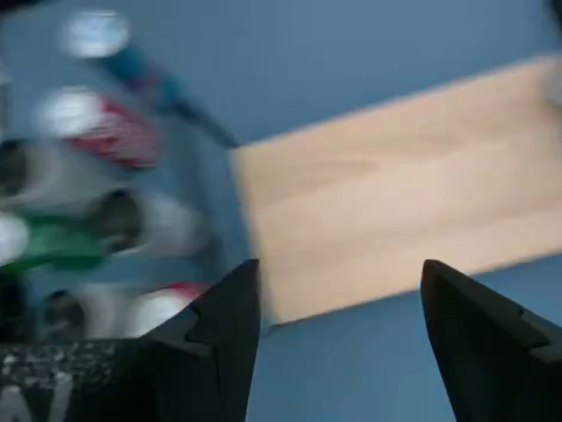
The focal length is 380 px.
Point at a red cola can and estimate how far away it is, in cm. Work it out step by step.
Position in the image: (83, 117)
Opposite edges: (92, 151), (112, 101)
Size in pixels = sqrt((112 - 92)^2 + (151 - 101)^2) = 54 px
Physical size: about 5.6 cm
Depth = focal length * physical size / size in pixels = 380 * 5.6 / 54 = 39.4 cm
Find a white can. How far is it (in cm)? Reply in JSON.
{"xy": [145, 223], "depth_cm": 30.6}
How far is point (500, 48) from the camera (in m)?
0.448
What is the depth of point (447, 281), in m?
0.088
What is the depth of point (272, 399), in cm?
41.8
